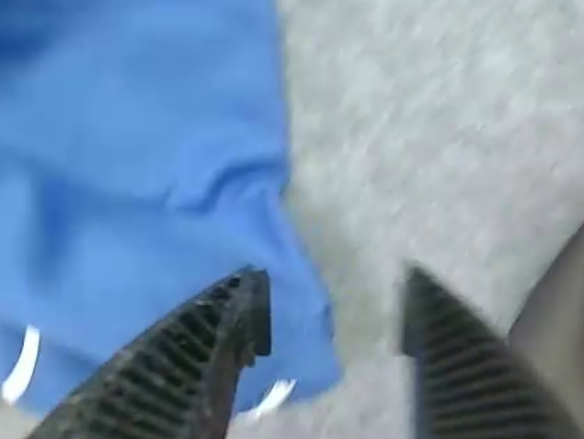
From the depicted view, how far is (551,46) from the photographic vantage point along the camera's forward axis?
215 millimetres

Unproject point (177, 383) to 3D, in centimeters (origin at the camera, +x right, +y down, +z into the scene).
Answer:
(-1.8, 2.5, 9.9)

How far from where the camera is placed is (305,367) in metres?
0.25

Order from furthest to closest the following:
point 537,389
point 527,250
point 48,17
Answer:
point 527,250
point 48,17
point 537,389

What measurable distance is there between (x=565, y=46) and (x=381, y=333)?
0.413ft

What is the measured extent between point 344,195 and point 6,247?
0.397 ft

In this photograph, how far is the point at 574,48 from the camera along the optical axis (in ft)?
0.70

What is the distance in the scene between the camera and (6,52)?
0.21 meters

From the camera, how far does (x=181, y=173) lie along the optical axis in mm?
229

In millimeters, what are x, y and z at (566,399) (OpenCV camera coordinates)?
(101, 66, 233)

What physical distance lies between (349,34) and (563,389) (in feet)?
0.49

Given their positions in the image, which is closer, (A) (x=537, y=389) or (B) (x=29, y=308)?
(A) (x=537, y=389)

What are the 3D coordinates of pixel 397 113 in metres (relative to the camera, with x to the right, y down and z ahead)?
(0.037, -0.037, 0.222)

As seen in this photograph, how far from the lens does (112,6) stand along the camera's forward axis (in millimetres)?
208

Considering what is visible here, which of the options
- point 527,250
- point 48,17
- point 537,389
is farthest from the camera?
point 527,250

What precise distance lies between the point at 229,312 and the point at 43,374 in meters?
0.16

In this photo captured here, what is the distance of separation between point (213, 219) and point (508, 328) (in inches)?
4.90

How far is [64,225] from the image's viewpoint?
0.758 feet

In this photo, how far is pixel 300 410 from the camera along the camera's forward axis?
0.873ft

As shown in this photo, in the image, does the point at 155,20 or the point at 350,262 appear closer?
the point at 155,20

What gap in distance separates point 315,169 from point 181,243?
0.06 metres

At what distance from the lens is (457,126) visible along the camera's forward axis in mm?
224
